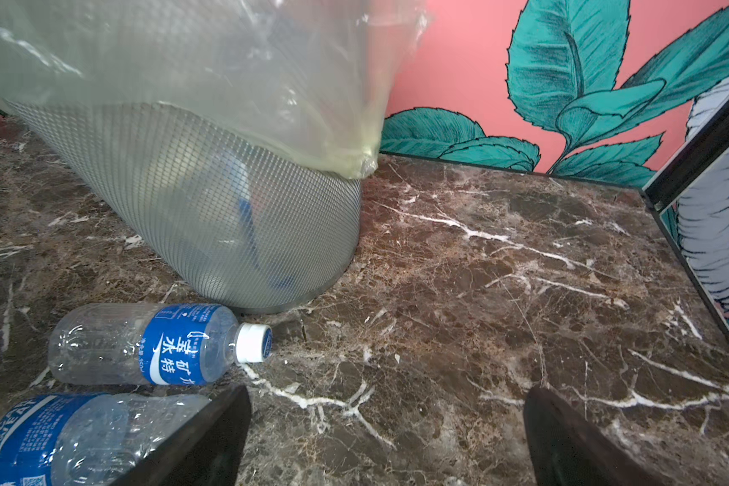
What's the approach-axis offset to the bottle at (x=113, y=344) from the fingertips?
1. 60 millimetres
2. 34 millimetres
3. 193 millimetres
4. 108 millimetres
4
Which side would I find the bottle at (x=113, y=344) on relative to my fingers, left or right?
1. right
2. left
2
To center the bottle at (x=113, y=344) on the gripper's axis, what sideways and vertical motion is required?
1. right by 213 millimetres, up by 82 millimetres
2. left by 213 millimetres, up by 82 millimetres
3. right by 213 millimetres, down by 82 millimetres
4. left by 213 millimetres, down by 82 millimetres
4
